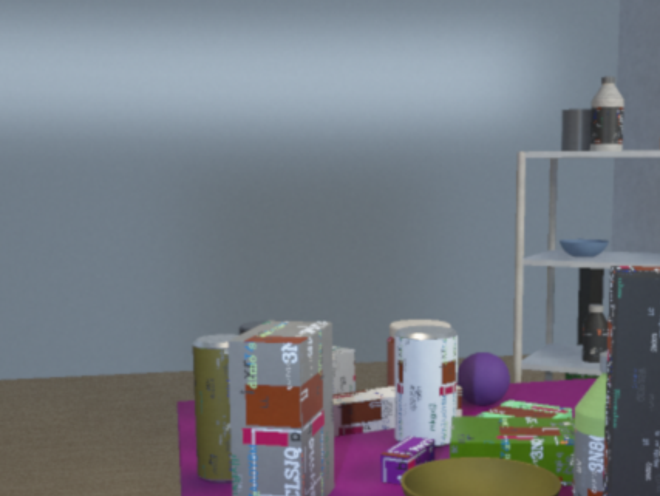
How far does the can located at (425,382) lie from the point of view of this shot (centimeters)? 99.8cm.
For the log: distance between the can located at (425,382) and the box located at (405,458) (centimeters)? 12.7cm.
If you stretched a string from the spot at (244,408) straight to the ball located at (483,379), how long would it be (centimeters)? 44.3cm.
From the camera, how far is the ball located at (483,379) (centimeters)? 115.5cm.
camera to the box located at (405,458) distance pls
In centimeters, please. 88.7cm.
